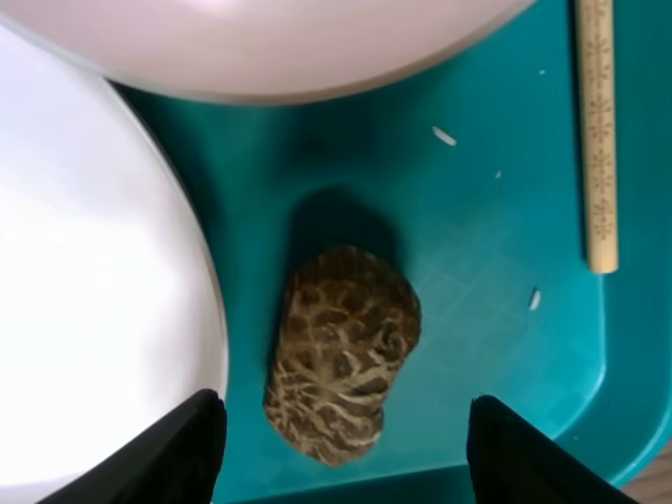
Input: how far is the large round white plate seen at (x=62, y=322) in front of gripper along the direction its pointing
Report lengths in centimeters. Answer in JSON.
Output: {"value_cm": 3.3}
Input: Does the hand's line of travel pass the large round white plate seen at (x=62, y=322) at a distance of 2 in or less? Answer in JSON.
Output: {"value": false}
